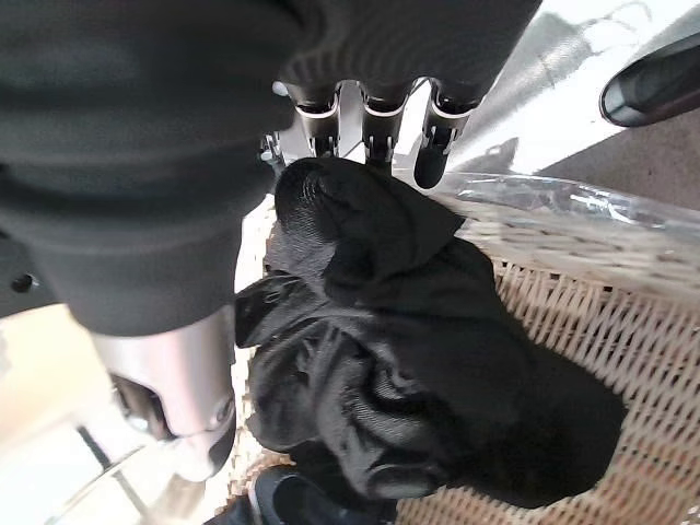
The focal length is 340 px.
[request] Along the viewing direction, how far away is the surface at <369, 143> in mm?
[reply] 146 mm
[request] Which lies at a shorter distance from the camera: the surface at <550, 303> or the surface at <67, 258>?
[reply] The surface at <67, 258>
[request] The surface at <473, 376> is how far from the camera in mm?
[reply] 124 mm
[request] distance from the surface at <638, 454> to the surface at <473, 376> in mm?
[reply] 192 mm
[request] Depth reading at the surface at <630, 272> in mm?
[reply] 215 mm
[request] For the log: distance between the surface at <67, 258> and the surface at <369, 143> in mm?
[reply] 118 mm
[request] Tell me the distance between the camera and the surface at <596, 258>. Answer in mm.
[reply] 216 mm
